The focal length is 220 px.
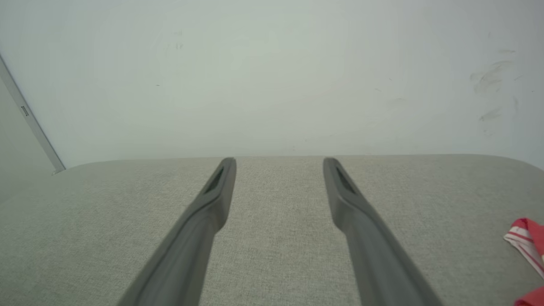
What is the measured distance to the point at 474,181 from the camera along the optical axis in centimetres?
31.4

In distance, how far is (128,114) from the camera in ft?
2.331

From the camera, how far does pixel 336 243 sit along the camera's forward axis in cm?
24.7

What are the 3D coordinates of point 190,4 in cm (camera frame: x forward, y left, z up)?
(52.8, 19.9, 36.1)

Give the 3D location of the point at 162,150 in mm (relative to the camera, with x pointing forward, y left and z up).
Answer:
(744, 367, 11)

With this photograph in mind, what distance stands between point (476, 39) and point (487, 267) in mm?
479

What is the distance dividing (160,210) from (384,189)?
34.3cm

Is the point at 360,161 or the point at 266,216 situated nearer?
the point at 266,216

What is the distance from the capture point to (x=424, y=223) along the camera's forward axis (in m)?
0.255

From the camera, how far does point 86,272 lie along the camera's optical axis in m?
0.258

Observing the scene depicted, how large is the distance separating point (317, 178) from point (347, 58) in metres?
0.312

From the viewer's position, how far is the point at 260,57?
0.546 metres

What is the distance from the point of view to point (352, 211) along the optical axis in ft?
0.251

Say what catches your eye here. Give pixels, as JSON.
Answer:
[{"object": "garment", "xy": [542, 257]}]

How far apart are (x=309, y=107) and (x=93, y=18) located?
644mm

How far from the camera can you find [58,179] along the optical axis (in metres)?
0.529

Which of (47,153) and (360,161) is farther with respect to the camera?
(47,153)

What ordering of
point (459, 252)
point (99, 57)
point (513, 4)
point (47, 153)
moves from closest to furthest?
point (459, 252) → point (513, 4) → point (99, 57) → point (47, 153)
